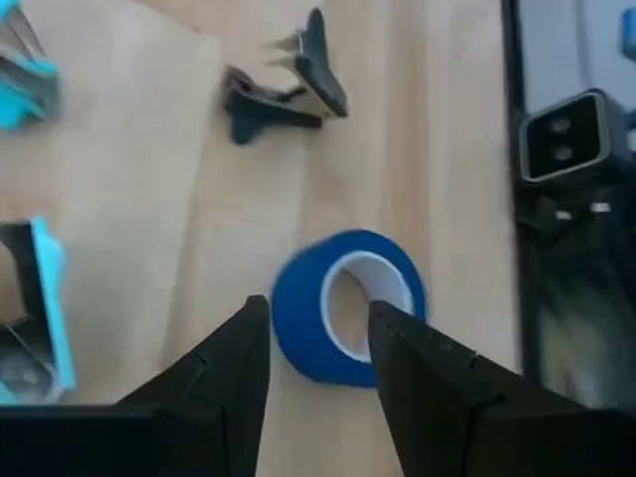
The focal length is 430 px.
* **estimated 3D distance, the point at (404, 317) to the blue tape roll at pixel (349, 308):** 13.3 cm
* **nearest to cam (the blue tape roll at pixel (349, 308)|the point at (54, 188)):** The point at (54, 188)
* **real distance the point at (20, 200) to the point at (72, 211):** 1.8 cm
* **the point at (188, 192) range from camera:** 19.5 cm
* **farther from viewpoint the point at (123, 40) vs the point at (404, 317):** The point at (123, 40)
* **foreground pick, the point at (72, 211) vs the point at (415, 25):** The point at (72, 211)
